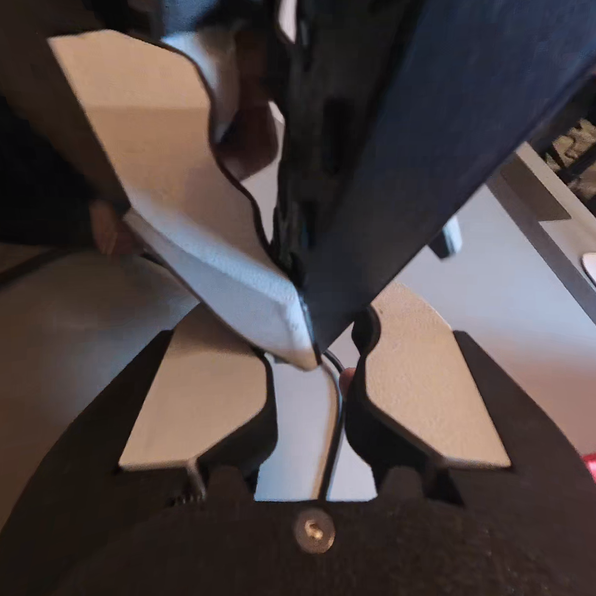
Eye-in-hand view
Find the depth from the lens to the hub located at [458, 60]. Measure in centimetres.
3.6 centimetres
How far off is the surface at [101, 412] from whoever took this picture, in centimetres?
7.4 centimetres
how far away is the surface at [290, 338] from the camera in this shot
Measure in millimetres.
82 millimetres
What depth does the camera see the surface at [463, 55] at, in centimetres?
3.5 centimetres
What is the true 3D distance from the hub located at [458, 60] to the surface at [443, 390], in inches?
2.5 inches
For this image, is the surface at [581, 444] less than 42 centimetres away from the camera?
yes
